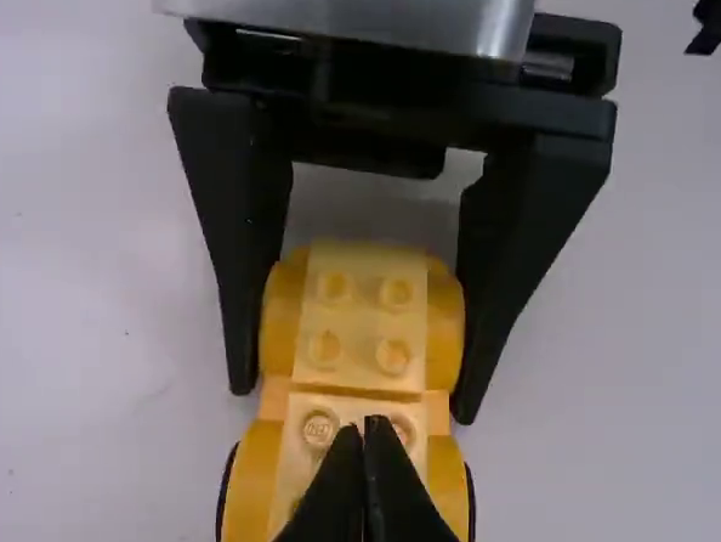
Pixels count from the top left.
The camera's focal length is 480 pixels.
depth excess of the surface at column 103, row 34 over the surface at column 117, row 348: 68 mm
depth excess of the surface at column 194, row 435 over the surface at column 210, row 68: 29 mm
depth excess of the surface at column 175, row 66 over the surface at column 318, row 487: 148 mm
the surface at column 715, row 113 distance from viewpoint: 217 mm
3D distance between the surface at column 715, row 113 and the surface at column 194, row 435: 258 mm
